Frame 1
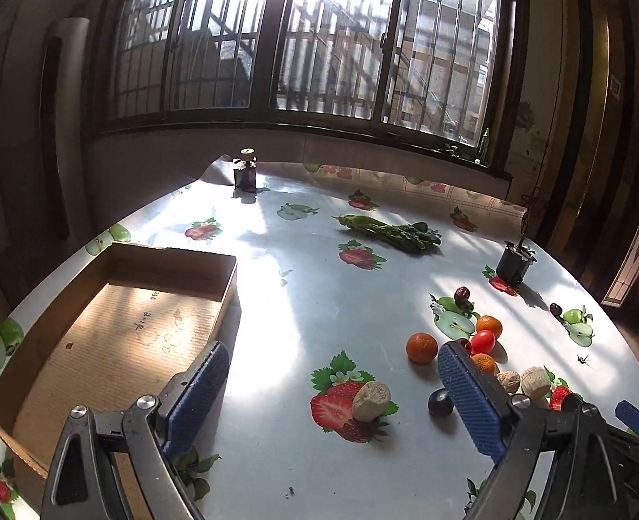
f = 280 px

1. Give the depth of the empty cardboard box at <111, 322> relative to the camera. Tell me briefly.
233 mm from the camera.
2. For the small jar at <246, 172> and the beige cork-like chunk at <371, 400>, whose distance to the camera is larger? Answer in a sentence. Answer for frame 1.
It would be the small jar.
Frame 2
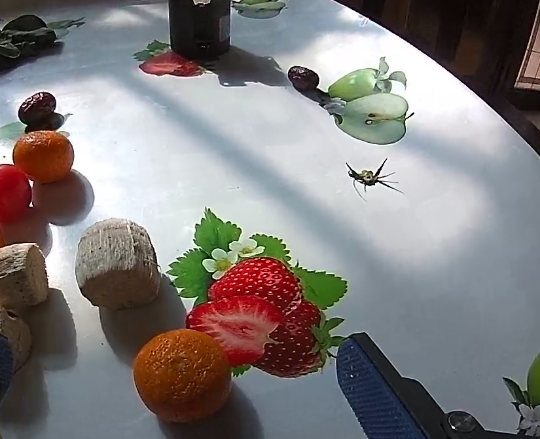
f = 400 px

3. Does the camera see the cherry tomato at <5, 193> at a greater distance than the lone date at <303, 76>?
no
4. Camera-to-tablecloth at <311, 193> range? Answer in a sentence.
It's about 223 mm away.
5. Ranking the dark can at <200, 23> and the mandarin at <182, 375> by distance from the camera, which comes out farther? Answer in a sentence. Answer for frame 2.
I'd go with the dark can.
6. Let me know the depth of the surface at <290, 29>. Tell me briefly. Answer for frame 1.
Approximately 1052 mm.
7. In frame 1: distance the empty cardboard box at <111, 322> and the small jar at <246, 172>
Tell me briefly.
484 mm or so.
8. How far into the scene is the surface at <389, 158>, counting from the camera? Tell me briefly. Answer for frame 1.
Approximately 1198 mm.
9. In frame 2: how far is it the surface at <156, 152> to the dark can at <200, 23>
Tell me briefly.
Close to 154 mm.
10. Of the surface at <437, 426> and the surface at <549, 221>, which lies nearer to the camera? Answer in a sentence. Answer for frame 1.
The surface at <437, 426> is closer.
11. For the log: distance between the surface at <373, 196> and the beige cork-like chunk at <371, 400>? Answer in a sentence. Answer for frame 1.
It comes to 554 mm.
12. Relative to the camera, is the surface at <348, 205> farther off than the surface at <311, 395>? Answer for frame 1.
yes
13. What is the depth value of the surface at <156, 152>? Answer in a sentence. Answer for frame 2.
It's 233 mm away.
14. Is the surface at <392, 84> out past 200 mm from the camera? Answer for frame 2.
yes
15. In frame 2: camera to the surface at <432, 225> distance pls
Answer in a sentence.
The depth is 214 mm.
